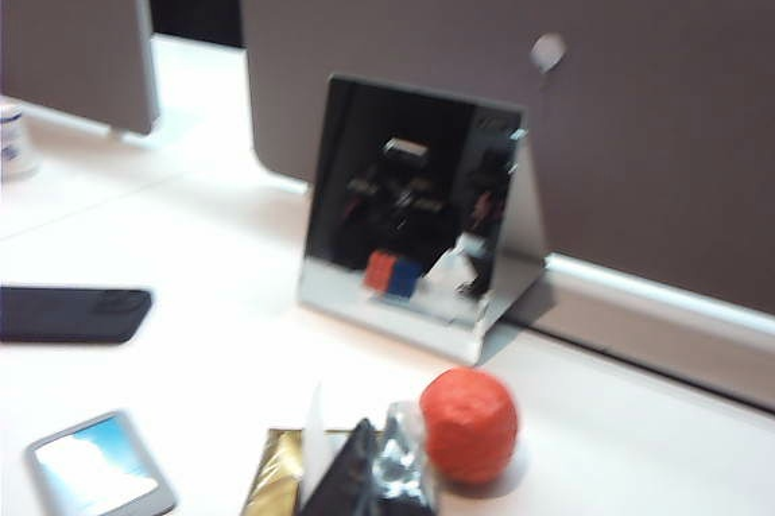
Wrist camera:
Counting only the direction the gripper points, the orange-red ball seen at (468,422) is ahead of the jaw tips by 7.7 inches.
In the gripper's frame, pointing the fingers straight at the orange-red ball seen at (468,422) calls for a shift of 0.9 inches right and 9.8 inches down.
